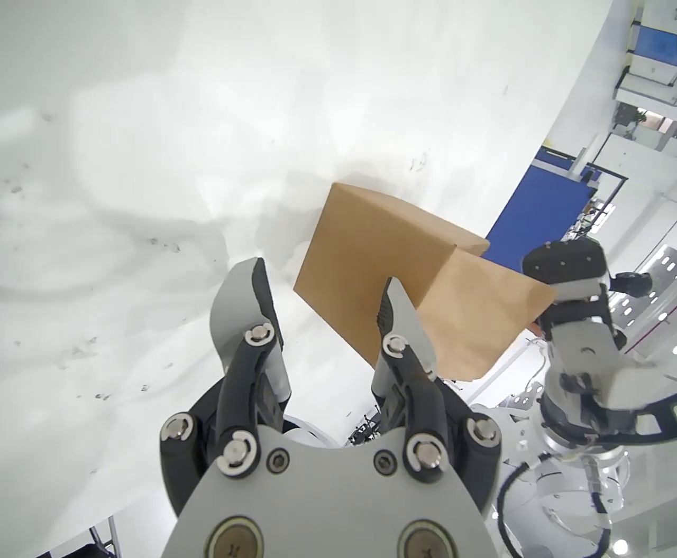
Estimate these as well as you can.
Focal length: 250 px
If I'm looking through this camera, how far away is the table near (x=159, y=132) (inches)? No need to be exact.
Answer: 3
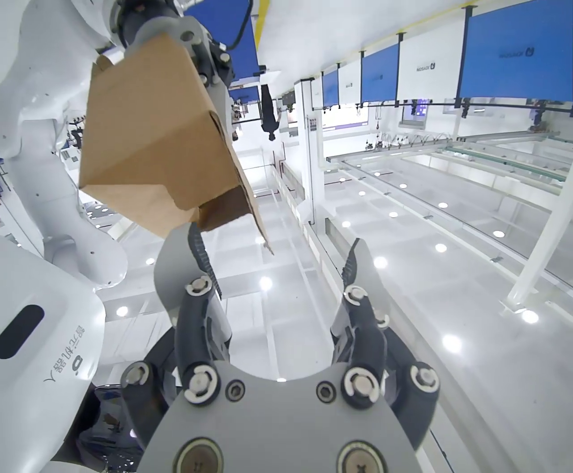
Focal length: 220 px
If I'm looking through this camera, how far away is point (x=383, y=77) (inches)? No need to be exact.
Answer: 145
